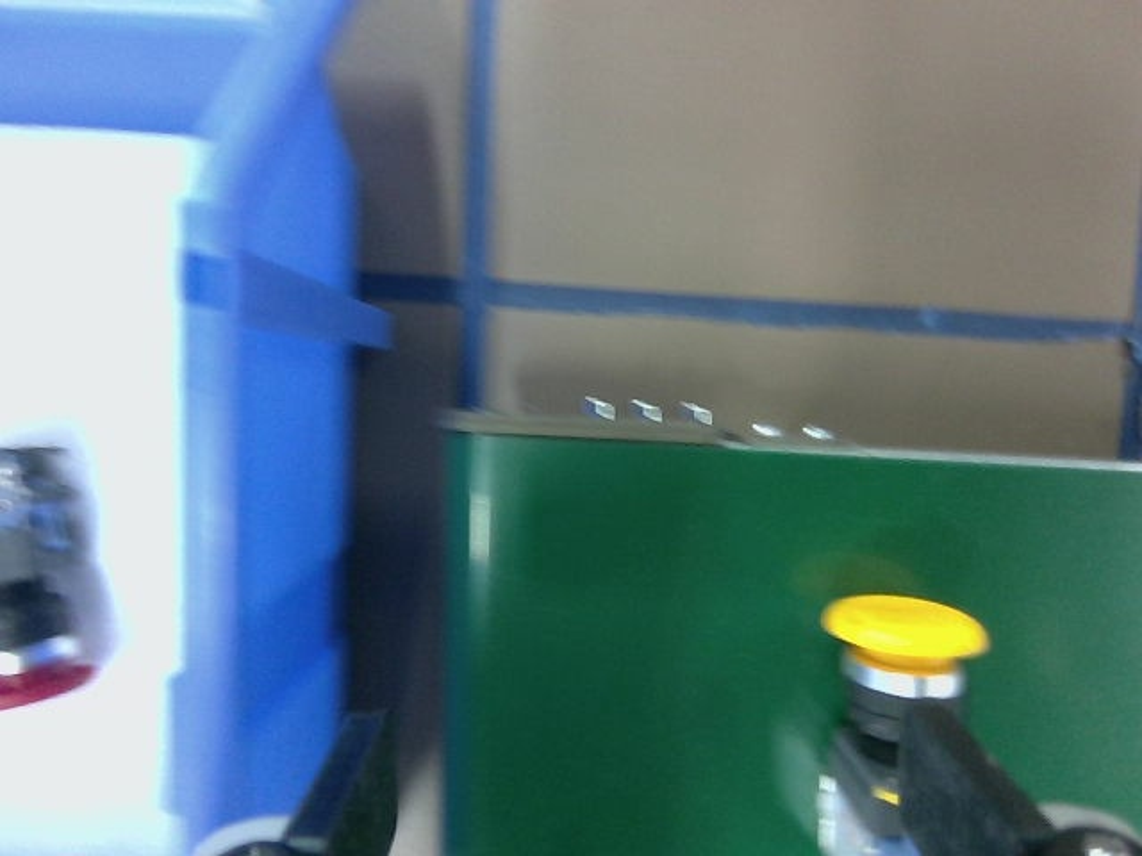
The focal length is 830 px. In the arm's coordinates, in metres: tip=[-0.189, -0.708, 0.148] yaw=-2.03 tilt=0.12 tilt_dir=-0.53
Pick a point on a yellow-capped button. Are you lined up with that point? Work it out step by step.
Yellow-capped button: at (898, 633)
Where the gripper would land: (621, 639)
Error right in the picture ~ 0.075 m
Error up in the picture ~ 0.001 m
Picture right, in the arm's axes = (cos(yaw), sin(yaw)) = (cos(-2.03), sin(-2.03)) = (-0.443, -0.896)
Picture up, in the arm's axes = (-sin(yaw), cos(yaw)) = (0.896, -0.443)
Move = error right * picture right + error up * picture up = 0.075 * (-0.443, -0.896) + 0.001 * (0.896, -0.443) = (-0.032, -0.068) m
New position = tip + move = (-0.189, -0.708) + (-0.032, -0.068) = (-0.221, -0.776) m
Distance to move = sqrt((-0.032)**2 + (-0.068)**2) = 0.075 m
Lined up (within 0.02 m)? 0.075 >= 0.02, so no
